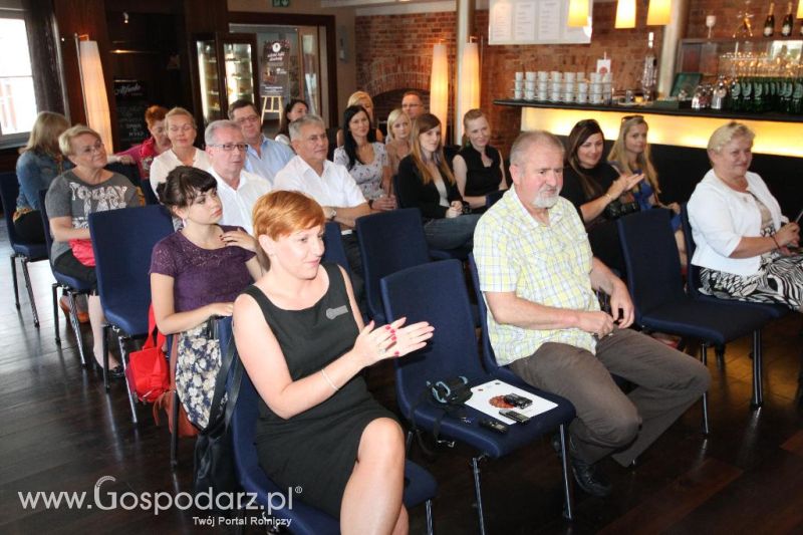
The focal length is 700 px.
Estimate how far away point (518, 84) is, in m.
8.047
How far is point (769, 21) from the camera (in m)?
6.695
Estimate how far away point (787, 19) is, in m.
6.562
